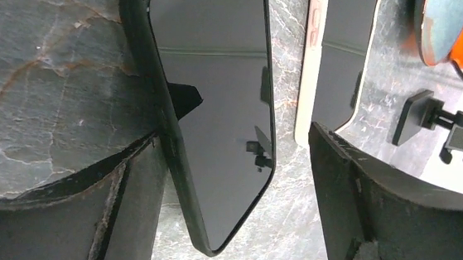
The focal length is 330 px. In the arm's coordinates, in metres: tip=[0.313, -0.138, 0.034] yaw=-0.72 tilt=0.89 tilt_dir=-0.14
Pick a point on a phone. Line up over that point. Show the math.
Phone: pixel (193, 7)
Going straight down, the gripper lands at: (222, 124)
Error right in the picture ≈ -0.013 m
Error up in the picture ≈ 0.057 m
Picture right, in the arm's axes = (cos(yaw), sin(yaw)) = (cos(-0.72), sin(-0.72)) = (0.752, -0.659)
Picture up, in the arm's axes = (-sin(yaw), cos(yaw)) = (0.659, 0.752)
Move = error right · picture right + error up · picture up = -0.013 · (0.752, -0.659) + 0.057 · (0.659, 0.752) = (0.028, 0.051) m
Goal = tip + move = (0.313, -0.138) + (0.028, 0.051) = (0.341, -0.087) m
Distance to move = √(0.028² + 0.051²) = 0.058 m
Lined up before moving (within 0.02 m)? 0.058 ≥ 0.02, so no
